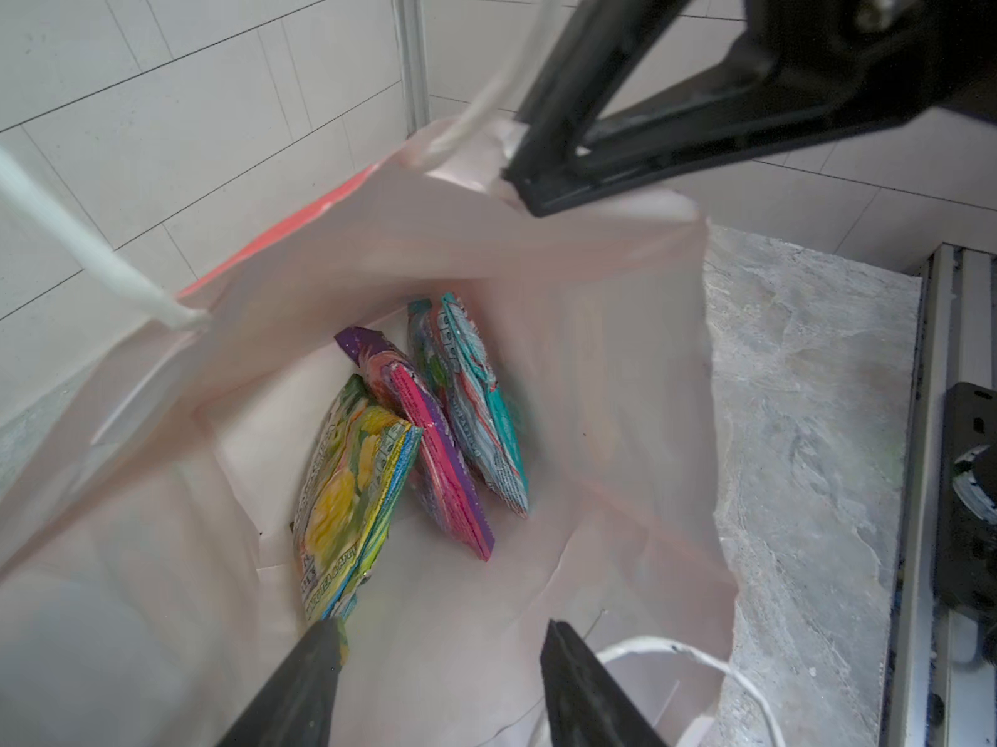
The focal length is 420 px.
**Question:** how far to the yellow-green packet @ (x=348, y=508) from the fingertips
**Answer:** 13.0 centimetres

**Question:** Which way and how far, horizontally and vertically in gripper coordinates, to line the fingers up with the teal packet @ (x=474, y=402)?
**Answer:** right by 2.0 centimetres and down by 4.3 centimetres

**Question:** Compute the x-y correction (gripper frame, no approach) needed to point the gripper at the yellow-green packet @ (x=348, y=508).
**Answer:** left by 4.9 centimetres and down by 5.8 centimetres

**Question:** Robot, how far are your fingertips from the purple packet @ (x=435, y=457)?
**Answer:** 17.1 centimetres

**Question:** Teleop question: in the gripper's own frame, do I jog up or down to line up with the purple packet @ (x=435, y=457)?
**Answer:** down

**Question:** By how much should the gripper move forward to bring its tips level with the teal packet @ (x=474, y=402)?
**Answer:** 18.5 centimetres

